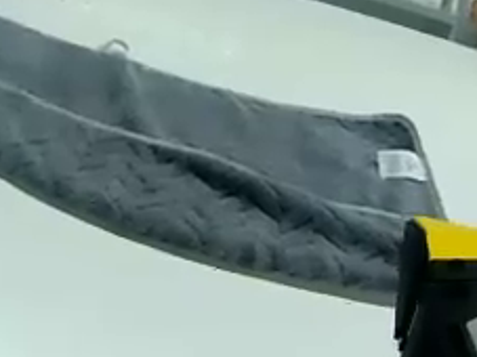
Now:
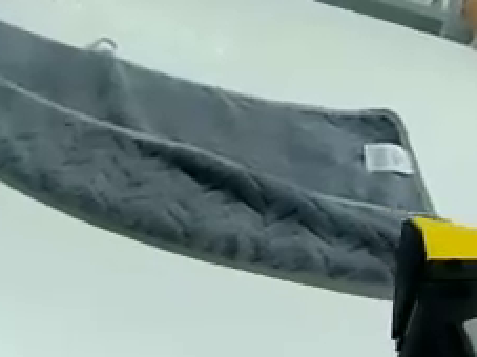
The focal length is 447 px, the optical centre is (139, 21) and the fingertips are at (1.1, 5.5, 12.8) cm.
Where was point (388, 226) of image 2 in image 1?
[399, 232]
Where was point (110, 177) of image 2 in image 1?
[125, 183]
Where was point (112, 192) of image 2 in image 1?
[127, 198]
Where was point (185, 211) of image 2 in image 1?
[201, 218]
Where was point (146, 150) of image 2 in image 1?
[161, 155]
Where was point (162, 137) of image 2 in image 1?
[177, 142]
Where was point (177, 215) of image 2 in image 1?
[193, 223]
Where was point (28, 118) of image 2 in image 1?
[39, 123]
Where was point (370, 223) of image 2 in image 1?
[386, 232]
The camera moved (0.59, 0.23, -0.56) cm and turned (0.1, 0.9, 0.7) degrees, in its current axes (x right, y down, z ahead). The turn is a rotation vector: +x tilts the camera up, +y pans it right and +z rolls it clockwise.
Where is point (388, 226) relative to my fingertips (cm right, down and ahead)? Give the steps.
In image 1: (399, 232)
Lens distortion: too large to triangulate
Estimated depth ≈ 26.0 cm
Right of the camera ≈ 17.9 cm
Down from the camera ≈ 14.8 cm
From the fingertips = (right, down, depth) - fingertips = (17.9, 14.8, 26.0) - (1.1, 5.5, 12.8) = (16.8, 9.3, 13.2) cm
Between the fingers? no
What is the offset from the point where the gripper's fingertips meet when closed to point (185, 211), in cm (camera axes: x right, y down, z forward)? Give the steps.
In image 1: (201, 218)
Lens distortion: too large to triangulate
Estimated depth ≈ 26.9 cm
Right of the camera ≈ 3.0 cm
Down from the camera ≈ 12.3 cm
From the fingertips = (right, down, depth) - fingertips = (3.0, 12.3, 26.9) - (1.1, 5.5, 12.8) = (1.9, 6.8, 14.1) cm
Between the fingers? no
